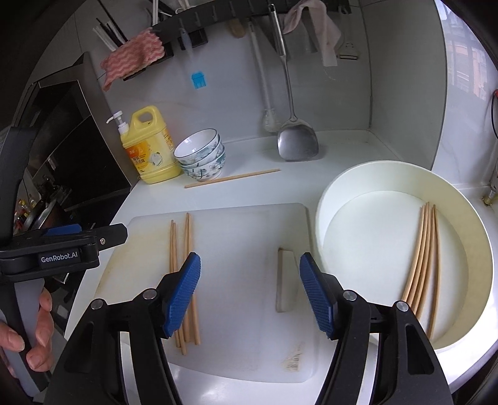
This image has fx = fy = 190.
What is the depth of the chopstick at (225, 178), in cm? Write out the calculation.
Actual size ≈ 24.3 cm
Endpoints: (184, 186), (280, 169)
Size in the image = √((280 - 184)² + (186 - 169)²) = 97 px
Depth = focal length · actual size / size in the image = 190 · 24.3 / 97 = 47.6 cm
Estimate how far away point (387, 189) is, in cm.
28.1
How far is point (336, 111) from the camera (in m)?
0.421
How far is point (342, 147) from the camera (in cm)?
45.5
